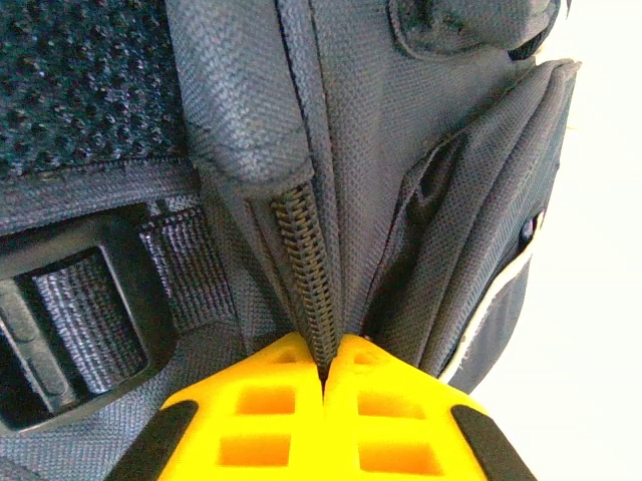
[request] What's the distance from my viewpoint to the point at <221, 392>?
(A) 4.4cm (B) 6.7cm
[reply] (B) 6.7cm
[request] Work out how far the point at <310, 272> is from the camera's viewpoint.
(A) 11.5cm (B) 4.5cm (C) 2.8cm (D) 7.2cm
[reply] (D) 7.2cm
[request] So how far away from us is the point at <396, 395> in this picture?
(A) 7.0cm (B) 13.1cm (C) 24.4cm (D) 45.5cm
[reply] (A) 7.0cm
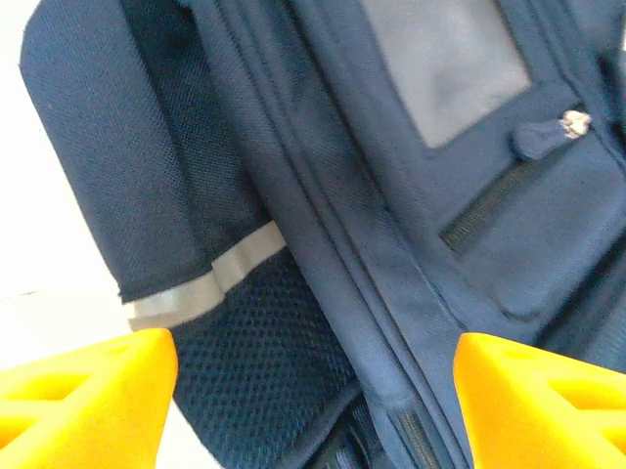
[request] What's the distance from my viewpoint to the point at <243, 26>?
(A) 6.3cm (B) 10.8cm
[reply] (B) 10.8cm
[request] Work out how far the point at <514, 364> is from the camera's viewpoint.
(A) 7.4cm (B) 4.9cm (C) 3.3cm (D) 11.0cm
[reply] (A) 7.4cm
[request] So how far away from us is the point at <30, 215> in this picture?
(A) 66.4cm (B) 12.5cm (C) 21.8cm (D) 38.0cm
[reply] (B) 12.5cm
